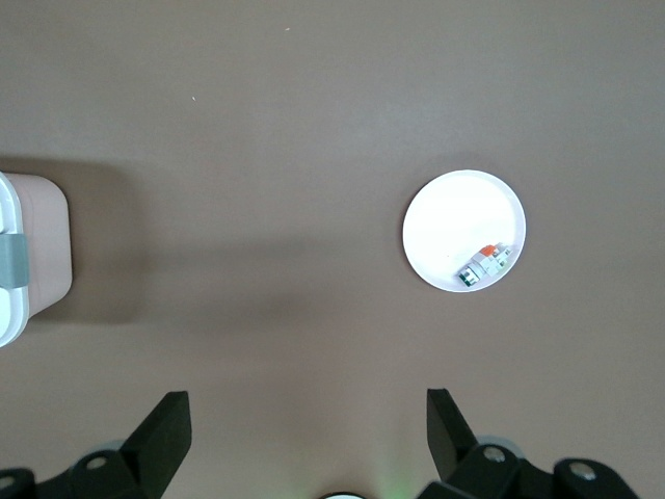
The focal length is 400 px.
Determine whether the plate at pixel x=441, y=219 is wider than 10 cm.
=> yes
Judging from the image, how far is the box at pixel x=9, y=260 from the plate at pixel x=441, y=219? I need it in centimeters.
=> about 56.1 cm
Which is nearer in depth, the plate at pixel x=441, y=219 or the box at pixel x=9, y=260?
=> the box
